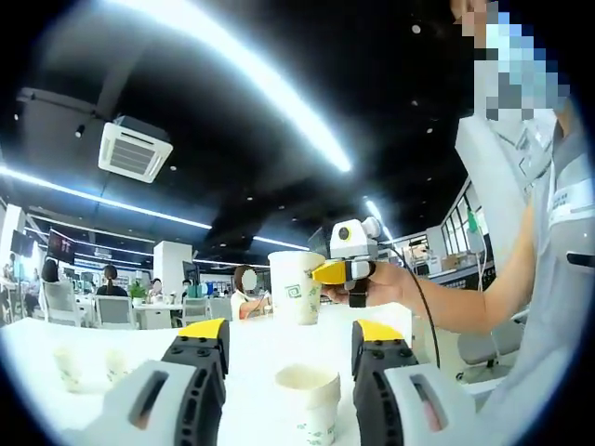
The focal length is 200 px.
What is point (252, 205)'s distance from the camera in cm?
373.5

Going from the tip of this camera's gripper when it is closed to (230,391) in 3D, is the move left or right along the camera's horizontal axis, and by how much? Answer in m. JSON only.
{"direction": "left", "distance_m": 0.131}

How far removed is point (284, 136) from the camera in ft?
7.179

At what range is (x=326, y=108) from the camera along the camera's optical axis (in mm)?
1828

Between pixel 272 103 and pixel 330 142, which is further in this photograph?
pixel 330 142

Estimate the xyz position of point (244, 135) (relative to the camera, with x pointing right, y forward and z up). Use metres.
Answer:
(-0.596, 2.064, 1.172)

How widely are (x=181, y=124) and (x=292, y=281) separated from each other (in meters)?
2.304

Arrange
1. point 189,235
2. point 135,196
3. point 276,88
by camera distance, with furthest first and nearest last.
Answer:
point 189,235, point 135,196, point 276,88

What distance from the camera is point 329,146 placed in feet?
7.387

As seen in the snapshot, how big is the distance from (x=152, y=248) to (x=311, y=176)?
5.599m

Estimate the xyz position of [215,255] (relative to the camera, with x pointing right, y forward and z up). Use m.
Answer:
(-2.583, 5.949, -0.679)

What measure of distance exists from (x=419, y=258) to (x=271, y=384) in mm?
6383

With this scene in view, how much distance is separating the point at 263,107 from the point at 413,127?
1979 millimetres

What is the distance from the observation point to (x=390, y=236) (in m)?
6.456

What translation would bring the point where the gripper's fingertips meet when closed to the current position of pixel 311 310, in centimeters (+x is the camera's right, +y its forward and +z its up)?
(2.1, 8.0, -3.4)

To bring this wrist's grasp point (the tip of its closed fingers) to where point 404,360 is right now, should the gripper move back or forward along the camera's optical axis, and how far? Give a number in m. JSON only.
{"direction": "back", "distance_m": 0.068}

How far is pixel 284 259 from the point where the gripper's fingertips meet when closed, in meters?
0.092

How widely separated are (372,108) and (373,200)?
254.6 cm

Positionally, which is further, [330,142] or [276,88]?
[330,142]

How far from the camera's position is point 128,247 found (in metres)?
4.789

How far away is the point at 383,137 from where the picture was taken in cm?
227.6

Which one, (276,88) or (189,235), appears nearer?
(276,88)

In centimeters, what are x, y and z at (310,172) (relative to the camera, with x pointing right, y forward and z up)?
(24.7, 298.0, 97.1)

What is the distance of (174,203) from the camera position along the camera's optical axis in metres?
3.126

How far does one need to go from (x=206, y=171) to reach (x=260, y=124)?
3.714ft

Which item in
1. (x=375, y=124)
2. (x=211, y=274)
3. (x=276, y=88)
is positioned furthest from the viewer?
(x=211, y=274)

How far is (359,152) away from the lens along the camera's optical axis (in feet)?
8.559
